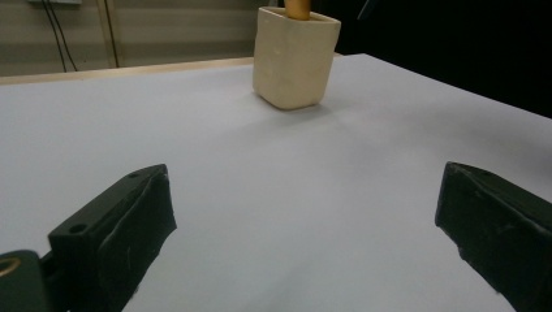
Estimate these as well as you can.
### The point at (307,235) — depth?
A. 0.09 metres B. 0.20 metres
B

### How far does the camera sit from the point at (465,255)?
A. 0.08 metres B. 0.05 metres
A

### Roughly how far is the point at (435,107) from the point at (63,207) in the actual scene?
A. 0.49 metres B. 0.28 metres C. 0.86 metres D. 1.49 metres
A

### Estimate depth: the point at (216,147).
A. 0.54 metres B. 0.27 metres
B

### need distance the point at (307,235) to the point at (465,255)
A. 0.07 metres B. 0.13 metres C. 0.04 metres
B

